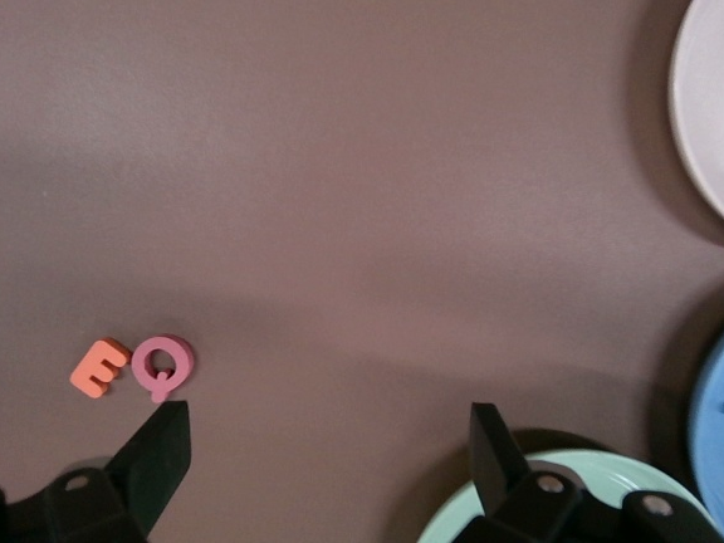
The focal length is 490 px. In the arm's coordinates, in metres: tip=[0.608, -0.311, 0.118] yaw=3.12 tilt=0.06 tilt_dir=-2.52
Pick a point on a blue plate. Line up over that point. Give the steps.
Blue plate: pixel (723, 424)
Where the gripper would land: (333, 340)
Error right in the picture ≈ 0.238 m
Error up in the picture ≈ -0.059 m
Picture right, in the arm's axes = (cos(yaw), sin(yaw)) = (cos(3.12), sin(3.12)) = (-1.000, 0.022)
Picture up, in the arm's axes = (-sin(yaw), cos(yaw)) = (-0.022, -1.000)
Move = error right × picture right + error up × picture up = 0.238 × (-1.000, 0.022) + (-0.059) × (-0.022, -1.000) = (-0.237, 0.064) m
New position = tip + move = (0.608, -0.311) + (-0.237, 0.064) = (0.371, -0.247) m
Length of the move = √((-0.237)² + 0.064²) = 0.245 m
Lined up to begin with (within 0.02 m)? 0.245 ≥ 0.02, so no
